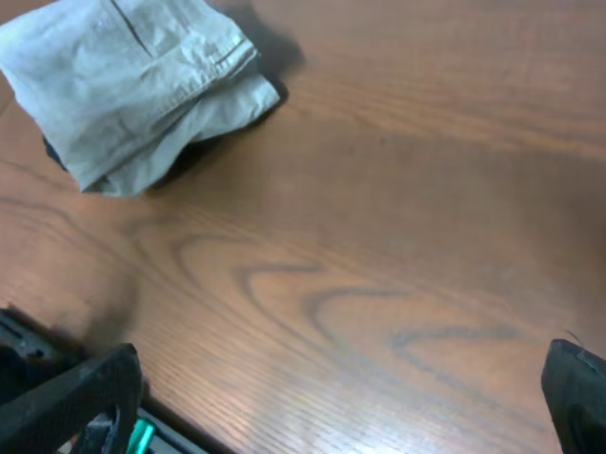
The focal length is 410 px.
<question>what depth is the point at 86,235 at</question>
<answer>~61.9 centimetres</answer>
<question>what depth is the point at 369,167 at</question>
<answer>~46.4 centimetres</answer>
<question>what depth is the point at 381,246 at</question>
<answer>~42.2 centimetres</answer>
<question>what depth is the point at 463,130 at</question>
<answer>~43.2 centimetres</answer>
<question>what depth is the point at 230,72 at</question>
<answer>~49.7 centimetres</answer>
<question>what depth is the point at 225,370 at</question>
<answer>~44.4 centimetres</answer>
